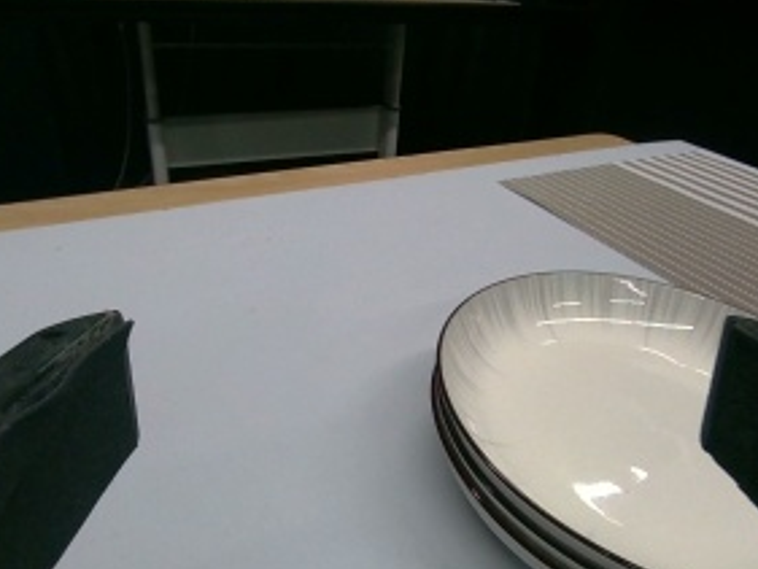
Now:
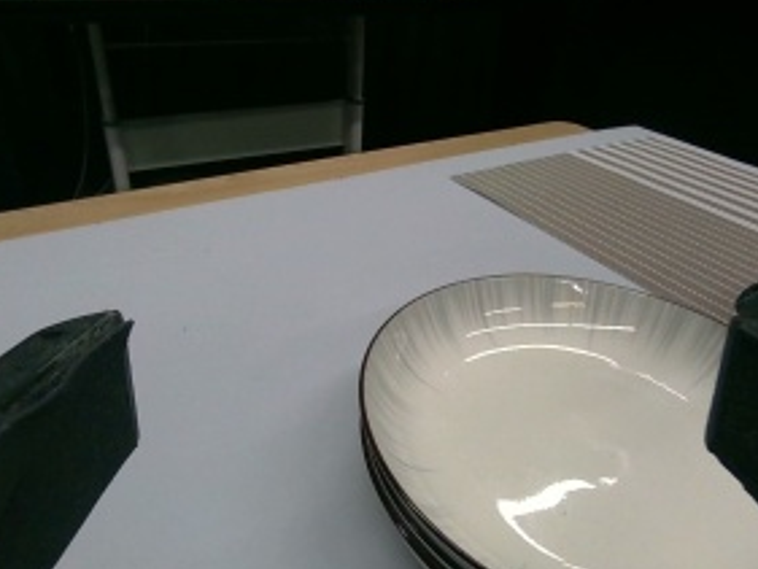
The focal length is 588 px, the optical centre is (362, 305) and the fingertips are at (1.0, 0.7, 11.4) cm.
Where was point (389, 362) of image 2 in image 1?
[460, 346]
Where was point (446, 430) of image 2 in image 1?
[512, 410]
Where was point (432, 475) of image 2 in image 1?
[504, 449]
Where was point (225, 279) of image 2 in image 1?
[287, 266]
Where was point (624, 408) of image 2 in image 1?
[681, 400]
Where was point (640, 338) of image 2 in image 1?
[696, 336]
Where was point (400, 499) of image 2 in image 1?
[481, 462]
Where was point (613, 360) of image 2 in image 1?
[670, 356]
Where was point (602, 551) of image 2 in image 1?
[668, 525]
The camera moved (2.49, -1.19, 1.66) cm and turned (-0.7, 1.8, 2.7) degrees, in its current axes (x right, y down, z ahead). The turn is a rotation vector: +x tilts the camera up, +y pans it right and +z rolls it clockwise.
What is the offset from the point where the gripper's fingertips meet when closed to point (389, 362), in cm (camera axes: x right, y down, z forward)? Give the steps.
In image 1: (460, 346)
Lens distortion: small
With the camera's turn undone = (460, 346) rotated by (0.7, -1.8, -2.7) degrees = (443, 334)
Parallax in x = 443 - 389 = 54 px
Pixels from centre = 443 - 362 = 81 px
Depth = (focal length * move right - pixels from centre * move ahead) / parallax = (588 * 2.49 - 81 * 1.66) / 54 = (1464.12 - 134.46) / 54 = 1329.66 / 54 = 24.6 cm
Right of the camera = (x - centre x) * depth / focal length = (389 - 362) * 24.6 / 588 = 1.1 cm
Down from the camera = (y - centre y) * depth / focal length = (362 - 305) * 24.6 / 588 = 2.4 cm
From the fingertips = (right, down, depth) - fingertips = (1.1, 2.4, 24.6) - (1.0, 0.7, 11.4) = (0.1, 1.7, 13.2) cm
If I closed now, would that point be between the fingertips? no
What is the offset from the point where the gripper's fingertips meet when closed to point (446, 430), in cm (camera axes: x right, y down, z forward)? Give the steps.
In image 1: (512, 410)
Lens distortion: small
With the camera's turn undone = (512, 410) rotated by (0.7, -1.8, -2.7) degrees = (497, 395)
Parallax in x = 497 - 446 = 51 px
Pixels from centre = 497 - 362 = 135 px
Depth = (focal length * move right - pixels from centre * move ahead) / parallax = (588 * 2.49 - 135 * 1.66) / 51 = (1464.12 - 224.1) / 51 = 1240.02 / 51 = 24.3 cm
Right of the camera = (x - centre x) * depth / focal length = (446 - 362) * 24.3 / 588 = 3.5 cm
Down from the camera = (y - centre y) * depth / focal length = (430 - 305) * 24.3 / 588 = 5.2 cm
From the fingertips = (right, down, depth) - fingertips = (3.5, 5.2, 24.3) - (1.0, 0.7, 11.4) = (2.5, 4.5, 12.9) cm
If I closed now, would that point be between the fingertips? no
